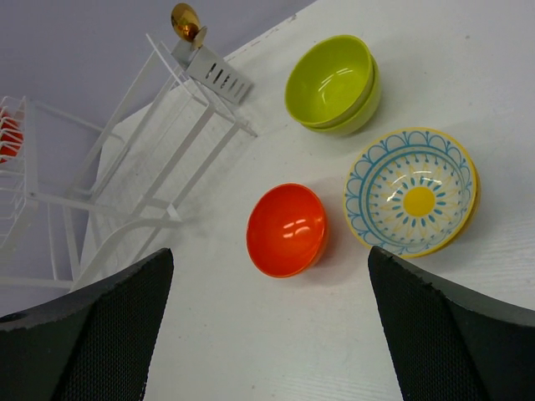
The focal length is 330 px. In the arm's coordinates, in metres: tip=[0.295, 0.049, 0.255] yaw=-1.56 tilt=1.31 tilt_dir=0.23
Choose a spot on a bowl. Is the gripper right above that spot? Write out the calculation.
Bowl: at (287, 227)
Spot straight below the gripper: (424, 289)
Gap right in the image ≈ -0.148 m
Gap up in the image ≈ 0.086 m
Image right, in the arm's axes = (cos(yaw), sin(yaw)) = (cos(-1.56), sin(-1.56)) = (0.011, -1.000)
Image up, in the arm's axes = (-sin(yaw), cos(yaw)) = (1.000, 0.011)
Move = gap right × image right + gap up × image up = -0.148 × (0.011, -1.000) + 0.086 × (1.000, 0.011) = (0.084, 0.149) m
Target = tip + move = (0.295, 0.049) + (0.084, 0.149) = (0.379, 0.198) m
Length of the move = √(0.084² + 0.149²) = 0.171 m
Lined up (within 0.02 m)? 0.171 ≥ 0.02, so no
